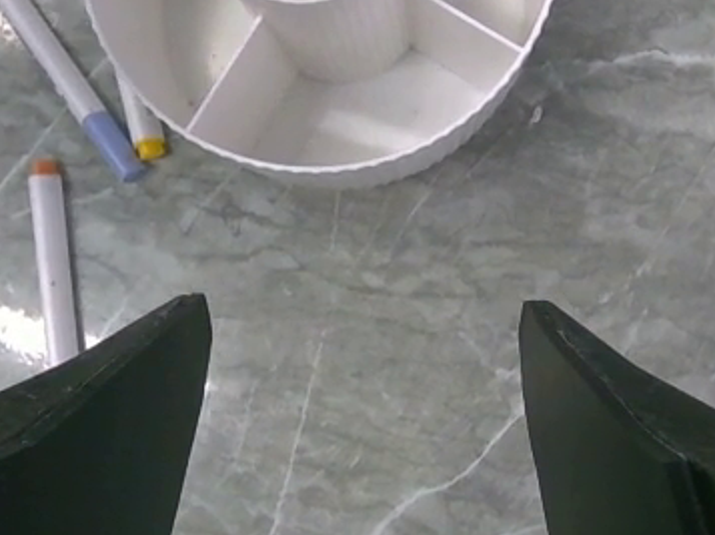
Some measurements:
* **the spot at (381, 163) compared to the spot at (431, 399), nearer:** The spot at (381, 163).
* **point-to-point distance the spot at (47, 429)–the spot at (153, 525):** 4 cm.
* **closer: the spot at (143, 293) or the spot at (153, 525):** The spot at (153, 525).
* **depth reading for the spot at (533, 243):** 32 cm.
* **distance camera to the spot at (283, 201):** 33 cm.
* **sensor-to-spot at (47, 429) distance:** 9 cm.
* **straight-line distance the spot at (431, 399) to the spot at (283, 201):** 10 cm.
